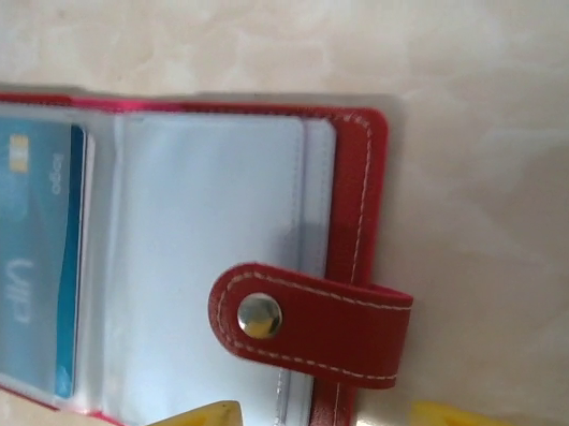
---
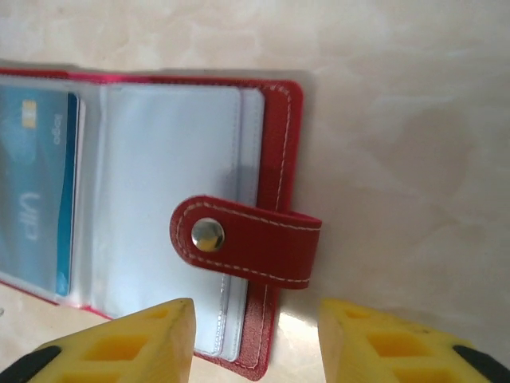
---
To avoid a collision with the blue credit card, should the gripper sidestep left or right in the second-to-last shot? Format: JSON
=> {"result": "right"}
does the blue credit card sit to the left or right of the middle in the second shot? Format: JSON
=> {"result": "left"}
